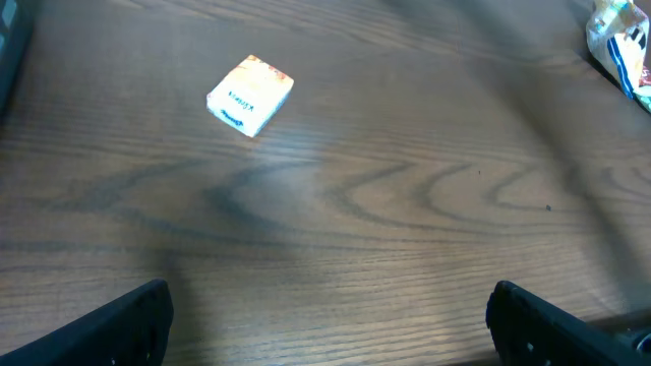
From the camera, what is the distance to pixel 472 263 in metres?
0.34

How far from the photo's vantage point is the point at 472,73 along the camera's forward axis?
18.90 inches

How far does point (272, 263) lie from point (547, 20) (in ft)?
2.30

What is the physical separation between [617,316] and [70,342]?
51.3 centimetres

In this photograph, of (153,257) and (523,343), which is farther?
(153,257)

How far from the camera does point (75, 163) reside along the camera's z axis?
257 mm

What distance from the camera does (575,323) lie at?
2.63 inches

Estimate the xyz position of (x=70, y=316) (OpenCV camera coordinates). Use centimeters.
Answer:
(-17.2, 8.9, 21.9)

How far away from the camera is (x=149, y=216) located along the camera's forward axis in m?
0.26

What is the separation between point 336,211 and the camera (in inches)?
12.52

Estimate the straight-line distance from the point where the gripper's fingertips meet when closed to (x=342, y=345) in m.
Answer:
0.20

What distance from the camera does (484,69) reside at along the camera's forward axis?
49.4 centimetres

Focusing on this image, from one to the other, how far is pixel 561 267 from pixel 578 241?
0.178 ft

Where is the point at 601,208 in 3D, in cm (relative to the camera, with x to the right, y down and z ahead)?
(37.7, 3.5, 44.9)

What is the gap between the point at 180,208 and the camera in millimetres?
270

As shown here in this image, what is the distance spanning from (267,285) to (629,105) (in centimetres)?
71.9

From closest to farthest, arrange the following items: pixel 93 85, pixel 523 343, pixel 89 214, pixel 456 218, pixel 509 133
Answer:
1. pixel 523 343
2. pixel 89 214
3. pixel 93 85
4. pixel 456 218
5. pixel 509 133

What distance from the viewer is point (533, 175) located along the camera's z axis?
43.2 cm

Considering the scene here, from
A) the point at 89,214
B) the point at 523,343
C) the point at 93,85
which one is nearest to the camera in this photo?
the point at 523,343

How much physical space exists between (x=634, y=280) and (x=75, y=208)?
1.991ft

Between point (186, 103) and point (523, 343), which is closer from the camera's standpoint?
point (523, 343)

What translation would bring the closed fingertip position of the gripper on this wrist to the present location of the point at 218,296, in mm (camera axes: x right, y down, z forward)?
(-84, 53, 159)

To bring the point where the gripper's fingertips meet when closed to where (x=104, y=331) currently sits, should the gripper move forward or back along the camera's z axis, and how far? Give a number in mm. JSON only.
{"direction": "back", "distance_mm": 27}

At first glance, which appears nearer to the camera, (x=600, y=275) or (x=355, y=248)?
(x=355, y=248)

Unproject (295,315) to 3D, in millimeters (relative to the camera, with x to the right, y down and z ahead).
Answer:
(-26, 107, 267)

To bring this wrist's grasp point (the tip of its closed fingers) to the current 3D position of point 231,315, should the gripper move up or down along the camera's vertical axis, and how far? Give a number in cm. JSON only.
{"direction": "down", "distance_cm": 6.7}

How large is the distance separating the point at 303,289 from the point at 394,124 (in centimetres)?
21.7
